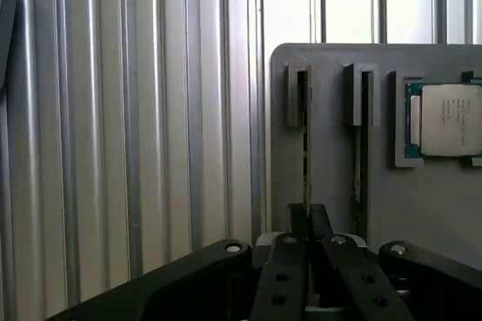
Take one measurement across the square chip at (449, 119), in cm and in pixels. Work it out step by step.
Physical size ≈ 4.2 cm
Opposite edges: (449, 84), (449, 156)
Size in the image = 156 − 84 = 72 px
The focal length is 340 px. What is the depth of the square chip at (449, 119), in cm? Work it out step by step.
Distance from the camera = focal length × physical size ÷ size in the image = 340 × 4.2 ÷ 72 = 19.8 cm
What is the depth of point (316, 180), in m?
0.211
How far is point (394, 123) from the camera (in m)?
0.204
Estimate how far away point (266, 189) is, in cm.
21.7
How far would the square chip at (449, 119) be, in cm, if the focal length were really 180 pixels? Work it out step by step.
Distance from the camera = focal length × physical size ÷ size in the image = 180 × 4.2 ÷ 72 = 10.5 cm
